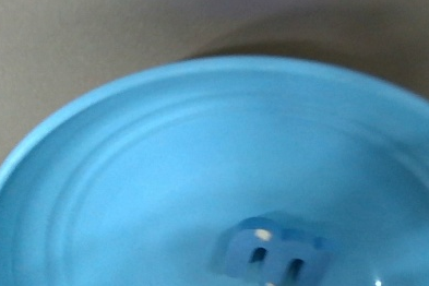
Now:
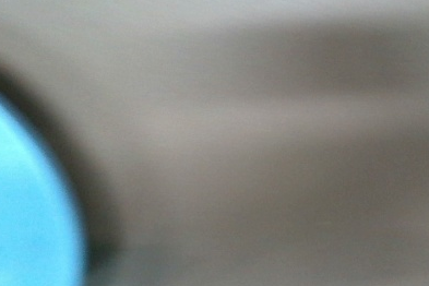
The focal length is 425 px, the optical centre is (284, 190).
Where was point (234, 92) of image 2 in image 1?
out of view
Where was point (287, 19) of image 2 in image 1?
out of view
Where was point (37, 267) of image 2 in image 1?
out of view
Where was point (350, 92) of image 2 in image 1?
out of view
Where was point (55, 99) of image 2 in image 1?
out of view
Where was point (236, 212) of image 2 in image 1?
out of view
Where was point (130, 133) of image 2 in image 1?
out of view
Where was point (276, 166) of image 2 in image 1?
out of view
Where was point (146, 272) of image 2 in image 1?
out of view
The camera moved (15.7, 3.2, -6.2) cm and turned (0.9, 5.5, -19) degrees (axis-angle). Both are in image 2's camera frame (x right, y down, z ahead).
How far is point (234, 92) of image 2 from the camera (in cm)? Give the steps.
Same point in image 1: out of view, so can't triangulate
Depth ~ 19.1 cm
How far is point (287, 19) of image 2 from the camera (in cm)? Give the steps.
Same point in image 1: out of view, so can't triangulate
Depth ~ 17.6 cm
